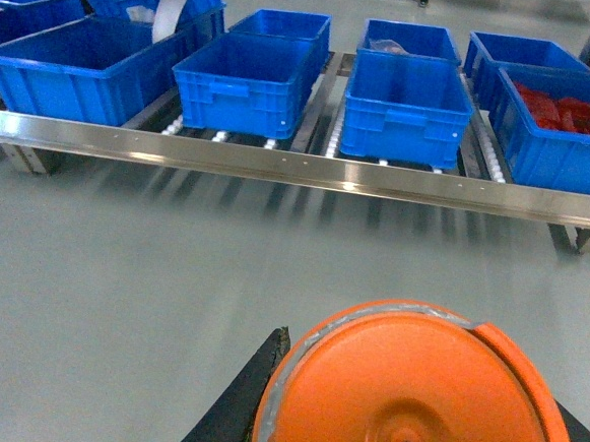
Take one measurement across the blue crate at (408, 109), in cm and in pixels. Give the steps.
Actual size ≈ 30.8 cm
Endpoints: (347, 100), (469, 118)
Size in pixels = √((469 - 347)² + (118 - 100)²) = 123 px
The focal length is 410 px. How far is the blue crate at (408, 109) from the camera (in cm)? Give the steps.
Distance = focal length × actual size / size in pixels = 410 × 30.8 / 123 = 102.7 cm
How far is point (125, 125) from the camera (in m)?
1.11
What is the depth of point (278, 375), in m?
0.07
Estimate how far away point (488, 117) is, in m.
1.39
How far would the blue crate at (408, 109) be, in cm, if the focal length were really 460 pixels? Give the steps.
Distance = focal length × actual size / size in pixels = 460 × 30.8 / 123 = 115.2 cm
